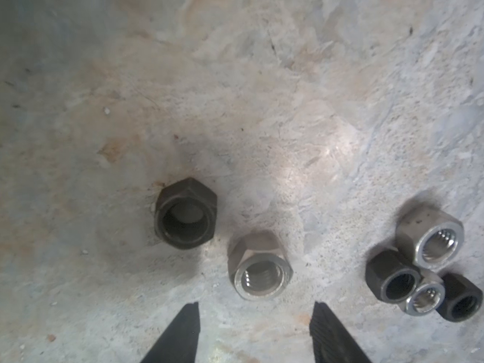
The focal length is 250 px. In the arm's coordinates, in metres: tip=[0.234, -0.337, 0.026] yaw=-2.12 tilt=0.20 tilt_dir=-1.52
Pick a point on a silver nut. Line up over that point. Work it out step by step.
Silver nut: pixel (261, 269)
Where the gripper would land: (250, 294)
Offset right in the picture ≈ 0.005 m
Offset up in the picture ≈ 0.008 m
Picture right, in the arm's axes = (cos(yaw), sin(yaw)) = (cos(-2.12), sin(-2.12)) = (-0.522, -0.853)
Picture up, in the arm's axes = (-sin(yaw), cos(yaw)) = (0.853, -0.522)
Move = offset right × picture right + offset up × picture up = 0.005 × (-0.522, -0.853) + 0.008 × (0.853, -0.522) = (0.004, -0.008) m
New position = tip + move = (0.234, -0.337) + (0.004, -0.008) = (0.238, -0.345) m
Distance to move = √(0.004² + (-0.008)²) = 0.009 m
Lined up before moving (within 0.02 m)? 0.009 < 0.02, so yes
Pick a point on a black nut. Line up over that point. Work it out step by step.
Black nut: pixel (186, 213)
Where the gripper would land: (250, 294)
Offset right in the picture ≈ -0.023 m
Offset up in the picture ≈ 0.036 m
Picture right, in the arm's axes = (cos(yaw), sin(yaw)) = (cos(-2.12), sin(-2.12)) = (-0.522, -0.853)
Picture up, in the arm's axes = (-sin(yaw), cos(yaw)) = (0.853, -0.522)
Move = offset right × picture right + offset up × picture up = -0.023 × (-0.522, -0.853) + 0.036 × (0.853, -0.522) = (0.043, 0.001) m
New position = tip + move = (0.234, -0.337) + (0.043, 0.001) = (0.277, -0.336) m
Distance to move = √(0.043² + 0.001²) = 0.043 m
Lined up before moving (within 0.02 m)? 0.043 ≥ 0.02, so no
